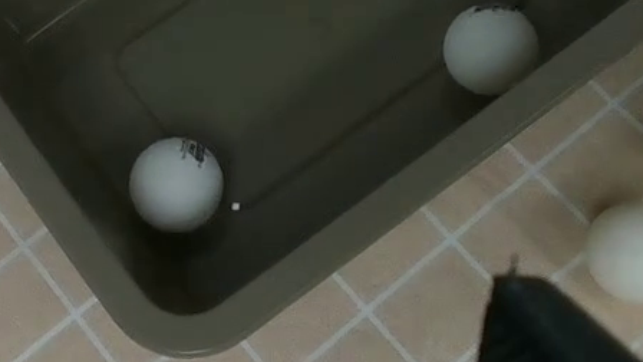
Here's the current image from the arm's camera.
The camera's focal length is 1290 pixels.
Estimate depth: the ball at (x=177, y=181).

The distance between the lens and the ball at (x=177, y=181) is 53.8 cm.

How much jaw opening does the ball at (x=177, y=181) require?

For the ball at (x=177, y=181), the width is 3.9 cm.

